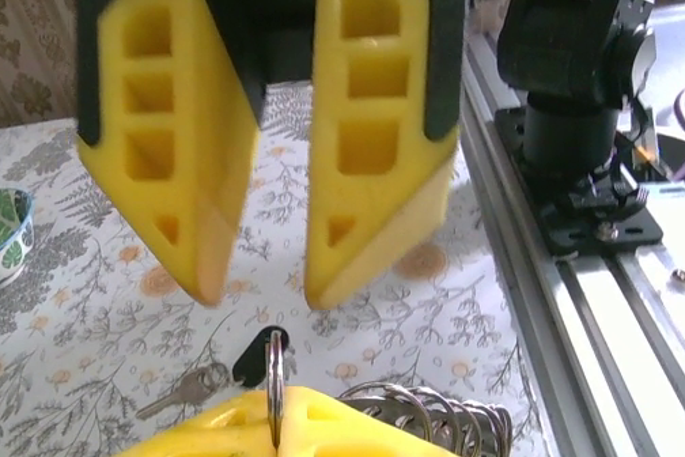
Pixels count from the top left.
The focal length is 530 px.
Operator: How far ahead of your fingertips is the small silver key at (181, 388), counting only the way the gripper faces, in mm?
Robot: 193 mm.
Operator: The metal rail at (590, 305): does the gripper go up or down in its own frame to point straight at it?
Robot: Down.
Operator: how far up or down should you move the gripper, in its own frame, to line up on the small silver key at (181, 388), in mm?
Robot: 174 mm down.
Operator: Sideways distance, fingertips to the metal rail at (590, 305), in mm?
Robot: 197 mm right.
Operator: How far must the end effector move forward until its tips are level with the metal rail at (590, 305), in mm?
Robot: 203 mm.
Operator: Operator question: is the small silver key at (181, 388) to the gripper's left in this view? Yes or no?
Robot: Yes.
